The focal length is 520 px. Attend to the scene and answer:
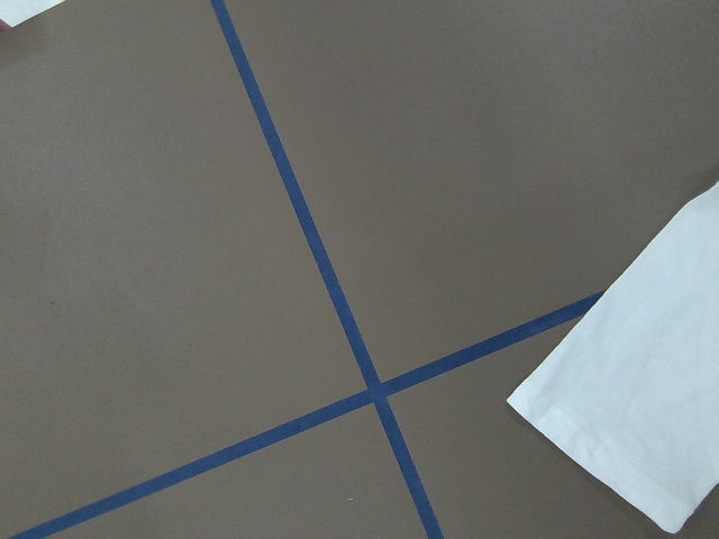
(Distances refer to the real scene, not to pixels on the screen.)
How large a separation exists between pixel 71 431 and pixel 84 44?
313mm

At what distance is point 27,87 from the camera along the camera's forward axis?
43.5 centimetres

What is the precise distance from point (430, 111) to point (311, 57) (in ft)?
0.340

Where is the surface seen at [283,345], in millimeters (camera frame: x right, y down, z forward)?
(-56, 53, 383)

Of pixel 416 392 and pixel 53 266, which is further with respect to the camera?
pixel 53 266

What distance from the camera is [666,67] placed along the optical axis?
0.375 metres

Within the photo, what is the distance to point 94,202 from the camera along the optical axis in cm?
41.5

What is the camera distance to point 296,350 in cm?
38.1

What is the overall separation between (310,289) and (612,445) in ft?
0.761

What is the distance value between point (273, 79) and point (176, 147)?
0.306ft

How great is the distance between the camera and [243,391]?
38.2 centimetres

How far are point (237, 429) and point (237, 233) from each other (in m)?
0.145

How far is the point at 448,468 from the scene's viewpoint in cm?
35.9

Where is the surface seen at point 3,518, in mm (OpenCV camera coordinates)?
(-269, 186, 391)

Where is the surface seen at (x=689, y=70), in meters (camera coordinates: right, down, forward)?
(0.236, -0.146, 0.373)

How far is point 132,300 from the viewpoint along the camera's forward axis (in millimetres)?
401

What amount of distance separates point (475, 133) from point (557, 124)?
59mm

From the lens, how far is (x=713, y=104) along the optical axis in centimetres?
36.8

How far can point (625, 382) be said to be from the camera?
1.151ft

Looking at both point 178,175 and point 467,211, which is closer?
point 467,211

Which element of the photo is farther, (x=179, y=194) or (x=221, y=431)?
(x=179, y=194)
